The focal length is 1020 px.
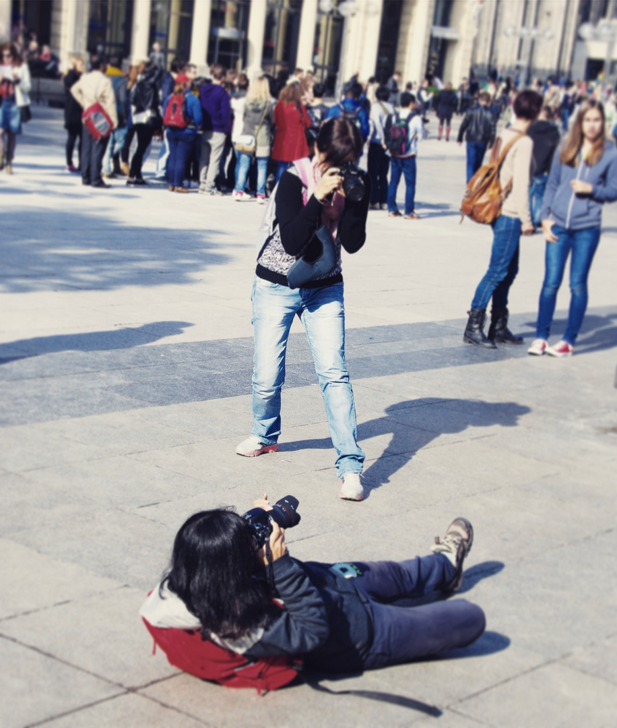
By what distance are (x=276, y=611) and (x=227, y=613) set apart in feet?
0.59

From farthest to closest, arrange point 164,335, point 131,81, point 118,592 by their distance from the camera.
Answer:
point 131,81 → point 164,335 → point 118,592

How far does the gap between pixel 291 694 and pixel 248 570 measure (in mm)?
462

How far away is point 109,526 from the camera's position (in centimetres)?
417

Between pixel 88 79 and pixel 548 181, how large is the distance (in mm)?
8357

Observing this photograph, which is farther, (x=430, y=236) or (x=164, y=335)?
(x=430, y=236)

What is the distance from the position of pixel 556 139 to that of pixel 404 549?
36.8 feet

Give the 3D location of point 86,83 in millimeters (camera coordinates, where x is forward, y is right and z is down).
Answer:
(14289, -3112, -3924)

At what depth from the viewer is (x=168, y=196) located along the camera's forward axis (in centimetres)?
1508

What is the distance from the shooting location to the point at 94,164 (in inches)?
578

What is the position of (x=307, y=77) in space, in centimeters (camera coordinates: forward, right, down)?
(1850, -2, -520)

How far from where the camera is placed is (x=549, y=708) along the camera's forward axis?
3.13 meters

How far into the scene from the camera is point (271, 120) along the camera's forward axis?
1510 centimetres

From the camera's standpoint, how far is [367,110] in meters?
17.4

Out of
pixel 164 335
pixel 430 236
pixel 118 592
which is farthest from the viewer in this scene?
pixel 430 236

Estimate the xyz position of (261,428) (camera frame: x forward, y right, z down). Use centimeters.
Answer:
(520, -24, 33)

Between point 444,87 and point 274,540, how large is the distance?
114ft

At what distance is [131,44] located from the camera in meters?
41.5

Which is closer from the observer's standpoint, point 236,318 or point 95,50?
point 236,318

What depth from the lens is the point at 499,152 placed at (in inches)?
309

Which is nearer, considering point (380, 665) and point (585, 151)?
point (380, 665)

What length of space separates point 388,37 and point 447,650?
179 feet

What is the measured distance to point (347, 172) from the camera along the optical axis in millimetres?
4461
